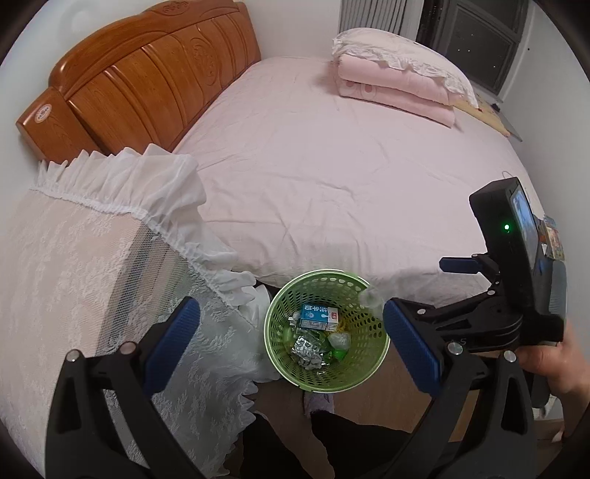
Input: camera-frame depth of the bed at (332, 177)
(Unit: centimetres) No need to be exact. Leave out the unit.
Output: 65
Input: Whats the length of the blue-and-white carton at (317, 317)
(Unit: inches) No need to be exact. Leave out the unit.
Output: 4
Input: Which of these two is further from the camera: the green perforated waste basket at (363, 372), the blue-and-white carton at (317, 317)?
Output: blue-and-white carton
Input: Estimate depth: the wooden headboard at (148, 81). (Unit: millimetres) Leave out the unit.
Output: 489
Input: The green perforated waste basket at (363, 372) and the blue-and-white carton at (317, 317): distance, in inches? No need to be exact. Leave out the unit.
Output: 9
